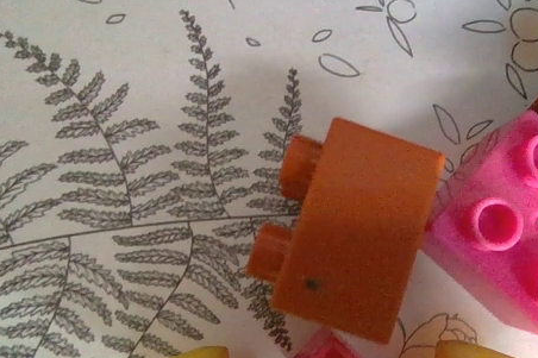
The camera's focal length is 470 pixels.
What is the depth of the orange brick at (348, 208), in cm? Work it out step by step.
Real span ~ 3.1 cm
Opposite edges: (312, 321), (374, 130)
Apparent span = sqrt((374 - 312)**2 + (321 - 130)**2) = 201 px
Distance from the camera = focal length * real span / apparent span = 470 * 3.1 / 201 = 7.2 cm
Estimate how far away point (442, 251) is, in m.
0.090
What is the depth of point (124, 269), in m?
0.098
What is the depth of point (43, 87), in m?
0.101
